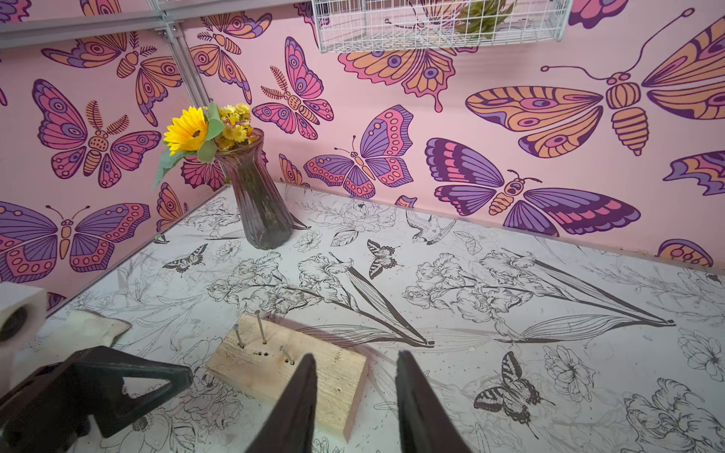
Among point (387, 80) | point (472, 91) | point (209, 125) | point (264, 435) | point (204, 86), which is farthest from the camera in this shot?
point (204, 86)

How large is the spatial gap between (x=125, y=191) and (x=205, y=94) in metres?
0.312

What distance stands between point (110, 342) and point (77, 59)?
0.508 meters

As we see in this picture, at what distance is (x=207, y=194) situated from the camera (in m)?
0.807

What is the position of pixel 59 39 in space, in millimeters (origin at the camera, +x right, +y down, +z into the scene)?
(-532, -306, 456)

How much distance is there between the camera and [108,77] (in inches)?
21.35

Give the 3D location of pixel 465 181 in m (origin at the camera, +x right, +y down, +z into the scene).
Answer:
(0.232, -0.082, 0.541)

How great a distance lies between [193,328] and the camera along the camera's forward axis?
42.3 centimetres

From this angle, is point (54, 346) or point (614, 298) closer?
point (614, 298)

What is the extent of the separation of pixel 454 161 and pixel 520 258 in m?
0.212

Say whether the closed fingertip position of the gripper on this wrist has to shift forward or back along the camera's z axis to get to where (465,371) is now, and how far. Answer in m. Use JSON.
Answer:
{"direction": "forward", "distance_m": 0.243}

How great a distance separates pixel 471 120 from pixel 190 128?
480mm

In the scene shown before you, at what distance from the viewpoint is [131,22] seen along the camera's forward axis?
0.539m

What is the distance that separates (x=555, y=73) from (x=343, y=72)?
14.37 inches

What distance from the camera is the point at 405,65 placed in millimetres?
467

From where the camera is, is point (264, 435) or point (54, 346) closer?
point (264, 435)

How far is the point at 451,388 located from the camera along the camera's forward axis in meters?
0.325

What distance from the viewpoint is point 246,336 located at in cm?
36.0

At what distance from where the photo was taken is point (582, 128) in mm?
410

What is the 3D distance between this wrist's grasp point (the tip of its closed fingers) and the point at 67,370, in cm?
23.7

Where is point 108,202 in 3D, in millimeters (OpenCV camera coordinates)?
(-569, -41, 585)

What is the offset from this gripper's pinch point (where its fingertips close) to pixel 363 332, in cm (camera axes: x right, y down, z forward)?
(1.1, 10.7, 29.6)

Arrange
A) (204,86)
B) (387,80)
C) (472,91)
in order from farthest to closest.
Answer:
(204,86)
(387,80)
(472,91)

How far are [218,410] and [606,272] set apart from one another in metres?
0.627

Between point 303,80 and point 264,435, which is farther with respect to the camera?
point 303,80

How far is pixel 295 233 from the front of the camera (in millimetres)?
576

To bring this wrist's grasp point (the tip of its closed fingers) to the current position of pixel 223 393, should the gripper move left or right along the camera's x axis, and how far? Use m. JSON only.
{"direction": "left", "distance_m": 0.180}
